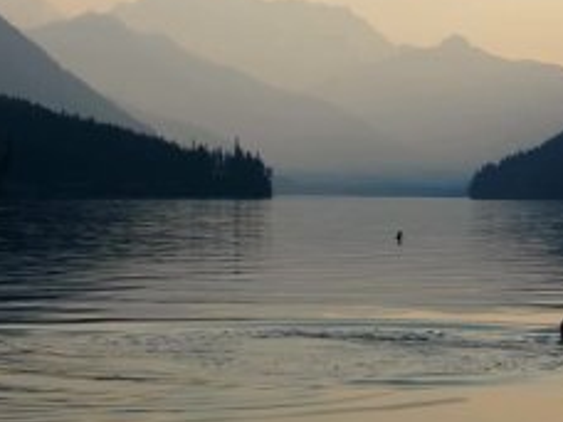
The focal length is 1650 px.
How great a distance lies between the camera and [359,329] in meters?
64.8

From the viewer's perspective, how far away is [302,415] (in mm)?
42133

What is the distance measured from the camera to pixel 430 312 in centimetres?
7494

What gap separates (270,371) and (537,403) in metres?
10.3

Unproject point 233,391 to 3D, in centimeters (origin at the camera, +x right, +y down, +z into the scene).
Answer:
(-134, 507, 4663)

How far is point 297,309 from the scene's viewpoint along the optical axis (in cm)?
7603

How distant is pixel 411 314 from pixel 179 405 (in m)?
31.2

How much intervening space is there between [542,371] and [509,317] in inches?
831

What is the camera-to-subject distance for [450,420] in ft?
135

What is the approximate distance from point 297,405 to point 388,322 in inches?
992

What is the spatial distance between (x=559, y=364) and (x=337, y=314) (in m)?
20.8

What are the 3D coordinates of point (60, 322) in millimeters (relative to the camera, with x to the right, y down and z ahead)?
(-8876, 4467, 66962)

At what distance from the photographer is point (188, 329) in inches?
2545

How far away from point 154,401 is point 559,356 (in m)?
17.1

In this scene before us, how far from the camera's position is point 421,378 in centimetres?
4994

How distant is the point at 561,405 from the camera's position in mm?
43781

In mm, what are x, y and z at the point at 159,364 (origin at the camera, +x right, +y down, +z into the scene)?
(-3897, 4897, 53128)

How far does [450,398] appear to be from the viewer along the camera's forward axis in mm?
45570
